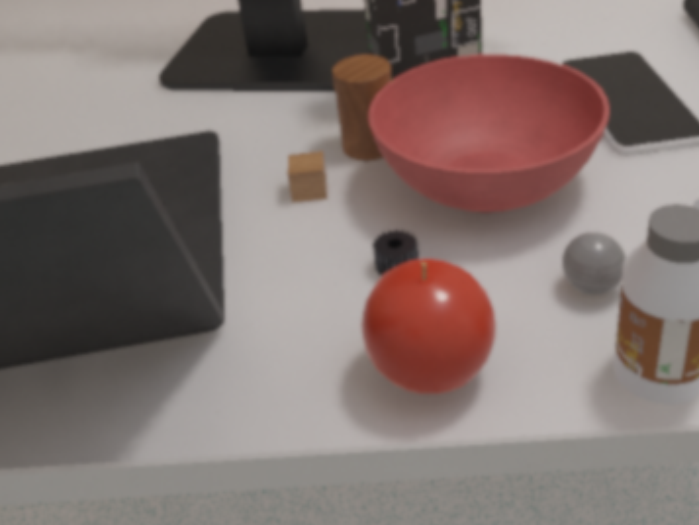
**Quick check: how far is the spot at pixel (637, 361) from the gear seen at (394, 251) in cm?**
16.5 cm or so.

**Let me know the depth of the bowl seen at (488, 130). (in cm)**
I'd say 64.8 cm.

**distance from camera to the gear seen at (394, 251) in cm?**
It's roughly 53.5 cm from the lens.

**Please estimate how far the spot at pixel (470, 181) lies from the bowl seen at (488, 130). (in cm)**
approx 14.0 cm

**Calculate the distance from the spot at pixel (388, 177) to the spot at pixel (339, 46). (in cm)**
Around 22.5 cm.

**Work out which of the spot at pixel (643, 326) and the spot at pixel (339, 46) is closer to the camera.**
The spot at pixel (643, 326), I think.

